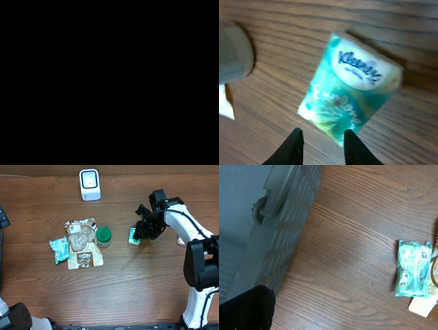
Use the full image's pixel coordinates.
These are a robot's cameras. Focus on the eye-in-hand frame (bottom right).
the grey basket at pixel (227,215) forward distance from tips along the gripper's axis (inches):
11.0
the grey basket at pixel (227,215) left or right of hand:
left
